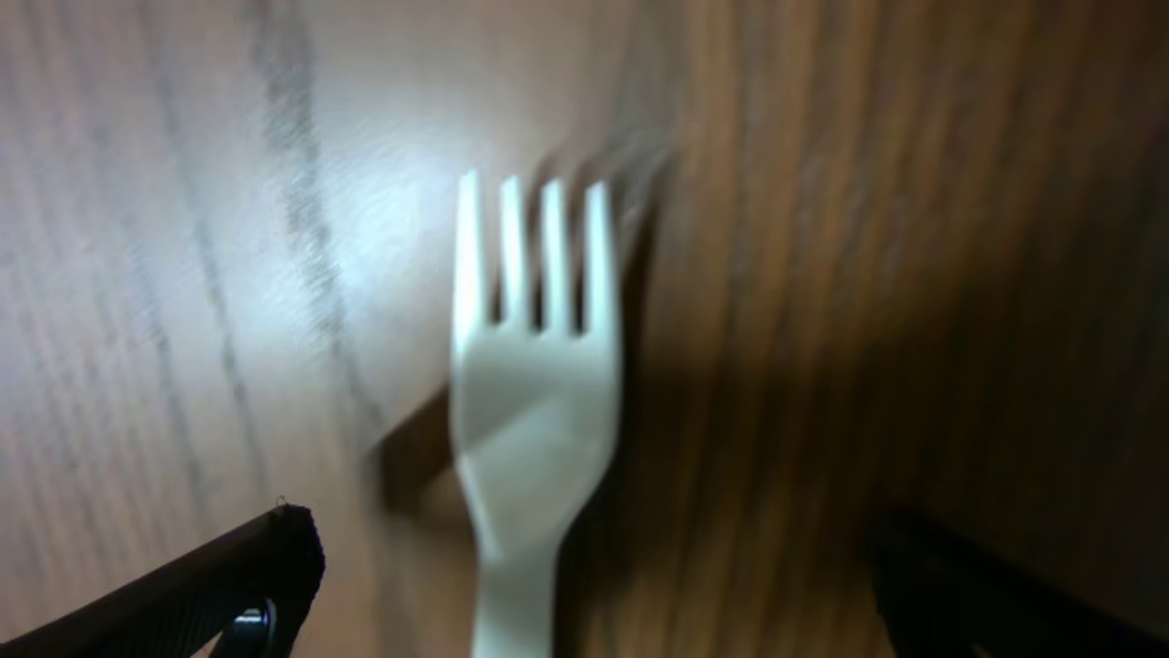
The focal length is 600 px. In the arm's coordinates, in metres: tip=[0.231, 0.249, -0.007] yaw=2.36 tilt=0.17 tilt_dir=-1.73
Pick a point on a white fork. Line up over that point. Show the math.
White fork: pixel (534, 375)
Going straight down, the gripper lands at: (585, 523)
Gap right in the picture ~ -0.009 m
Gap up in the picture ~ 0.026 m
Picture right, in the arm's axes = (cos(yaw), sin(yaw)) = (cos(2.36), sin(2.36)) = (-0.710, 0.704)
Picture up, in the arm's axes = (-sin(yaw), cos(yaw)) = (-0.704, -0.710)
Move = gap right * picture right + gap up * picture up = -0.009 * (-0.710, 0.704) + 0.026 * (-0.704, -0.710) = (-0.012, -0.025) m
New position = tip + move = (0.231, 0.249) + (-0.012, -0.025) = (0.219, 0.224) m
Distance to move = sqrt((-0.012)**2 + (-0.025)**2) = 0.028 m
Lined up to begin with (within 0.02 m)? 0.028 >= 0.02, so no
